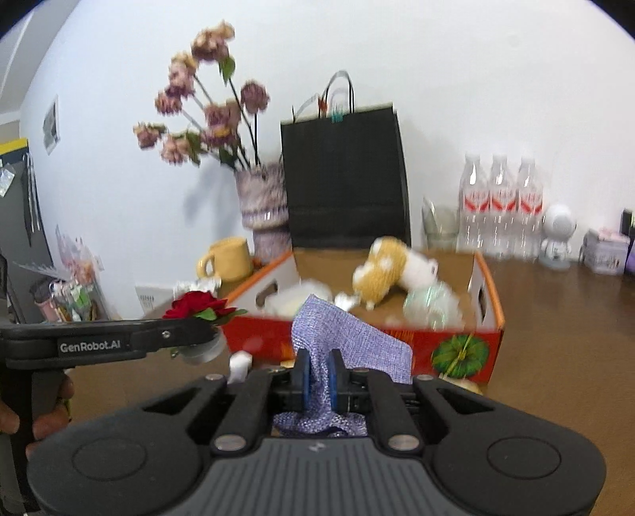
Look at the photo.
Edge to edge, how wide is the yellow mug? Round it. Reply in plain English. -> It's about 5 inches across.
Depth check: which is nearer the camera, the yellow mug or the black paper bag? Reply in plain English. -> The black paper bag is closer.
